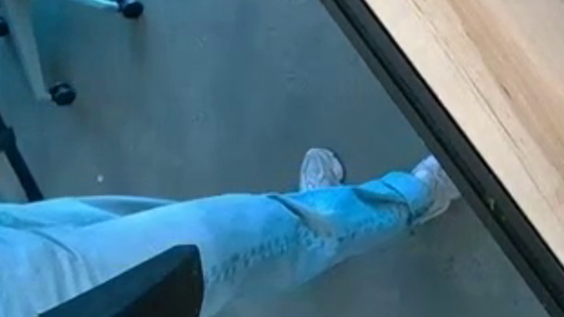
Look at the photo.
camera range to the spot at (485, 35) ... 303 millimetres.
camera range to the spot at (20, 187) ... 2167 millimetres.
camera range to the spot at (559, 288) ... 287 millimetres.
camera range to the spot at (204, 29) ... 1582 millimetres.
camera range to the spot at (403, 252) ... 1241 millimetres.
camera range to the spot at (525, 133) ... 293 millimetres.
